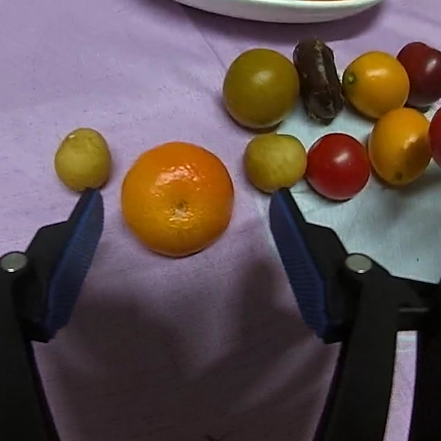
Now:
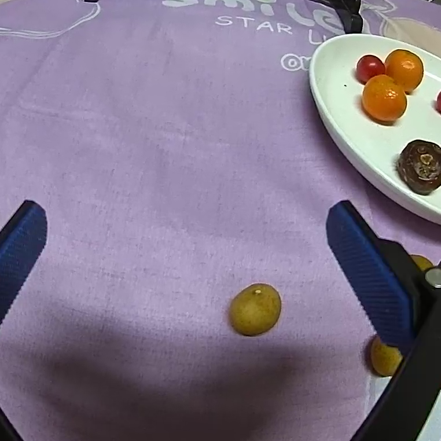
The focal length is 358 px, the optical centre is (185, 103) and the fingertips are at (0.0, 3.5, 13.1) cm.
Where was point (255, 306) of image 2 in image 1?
[71, 151]
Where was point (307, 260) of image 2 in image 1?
[136, 96]
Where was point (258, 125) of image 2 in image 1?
[68, 1]
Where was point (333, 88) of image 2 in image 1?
out of view
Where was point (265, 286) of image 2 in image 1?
[80, 127]
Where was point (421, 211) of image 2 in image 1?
[260, 14]
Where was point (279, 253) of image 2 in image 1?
[103, 98]
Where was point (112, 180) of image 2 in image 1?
out of view
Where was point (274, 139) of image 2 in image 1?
[84, 6]
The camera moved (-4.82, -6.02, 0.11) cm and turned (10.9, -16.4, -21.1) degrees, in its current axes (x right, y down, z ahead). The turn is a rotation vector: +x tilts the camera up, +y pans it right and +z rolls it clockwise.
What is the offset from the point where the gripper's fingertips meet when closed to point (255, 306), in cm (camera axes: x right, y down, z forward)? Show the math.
Same point in image 1: (71, 151)
Lens distortion: too large to triangulate
Depth by eye ≈ 14.7 cm
Right of the camera ≈ 3.3 cm
Down from the camera ≈ 9.6 cm
From the fingertips = (right, down, depth) − fingertips = (3.3, 9.6, 14.7) − (0.0, 3.5, 13.1) = (3.3, 6.1, 1.6) cm
Between the fingers? no
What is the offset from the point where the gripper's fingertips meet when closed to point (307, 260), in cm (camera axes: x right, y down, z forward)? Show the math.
Same point in image 1: (136, 96)
Lens distortion: too large to triangulate
Depth by eye ≈ 18.7 cm
Right of the camera ≈ 7.2 cm
Down from the camera ≈ 9.3 cm
From the fingertips = (right, down, depth) − fingertips = (7.2, 9.3, 18.7) − (0.0, 3.5, 13.1) = (7.2, 5.8, 5.6) cm
Between the fingers? no
